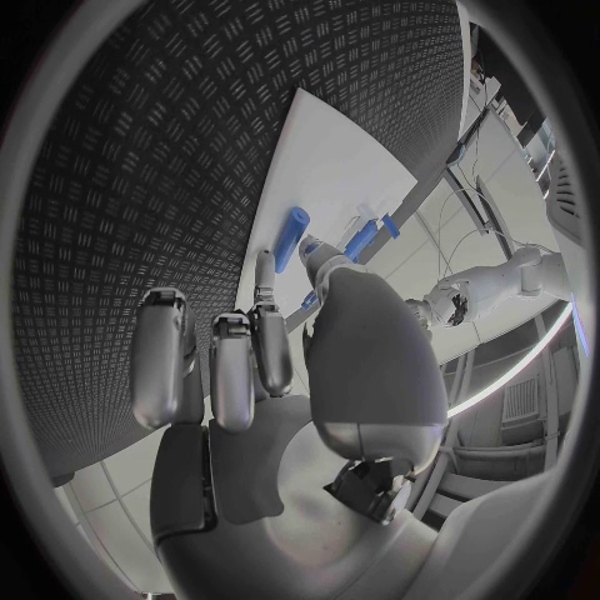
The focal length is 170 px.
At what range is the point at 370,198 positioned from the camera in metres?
0.18

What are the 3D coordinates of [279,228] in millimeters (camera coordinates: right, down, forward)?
(-12, -41, 117)

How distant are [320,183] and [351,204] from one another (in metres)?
0.07

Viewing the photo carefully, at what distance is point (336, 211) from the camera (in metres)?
0.16

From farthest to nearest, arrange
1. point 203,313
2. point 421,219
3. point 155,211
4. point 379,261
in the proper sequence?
1. point 379,261
2. point 421,219
3. point 203,313
4. point 155,211

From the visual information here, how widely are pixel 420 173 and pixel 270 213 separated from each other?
37.5 cm

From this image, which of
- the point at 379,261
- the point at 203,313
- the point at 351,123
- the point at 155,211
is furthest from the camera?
the point at 379,261

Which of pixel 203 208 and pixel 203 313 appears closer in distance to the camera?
pixel 203 208

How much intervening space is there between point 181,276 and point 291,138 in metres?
0.09

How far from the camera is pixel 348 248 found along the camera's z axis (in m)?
0.22

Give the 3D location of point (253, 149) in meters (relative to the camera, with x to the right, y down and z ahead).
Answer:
(-0.019, -0.055, 0.063)

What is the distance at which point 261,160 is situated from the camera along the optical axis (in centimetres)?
7.1

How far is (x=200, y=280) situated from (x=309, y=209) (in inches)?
3.64

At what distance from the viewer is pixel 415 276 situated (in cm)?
127.3

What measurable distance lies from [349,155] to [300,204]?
48mm

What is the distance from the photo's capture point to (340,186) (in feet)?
0.41

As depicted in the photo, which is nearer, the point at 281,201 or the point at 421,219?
the point at 281,201

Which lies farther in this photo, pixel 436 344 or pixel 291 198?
pixel 436 344

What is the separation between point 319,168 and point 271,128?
44 mm

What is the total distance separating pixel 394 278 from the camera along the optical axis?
4.589 ft

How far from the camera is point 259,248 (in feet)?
0.39

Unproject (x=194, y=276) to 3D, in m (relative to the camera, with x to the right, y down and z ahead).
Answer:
(-0.067, -0.012, 0.099)

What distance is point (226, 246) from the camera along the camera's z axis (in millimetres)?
102
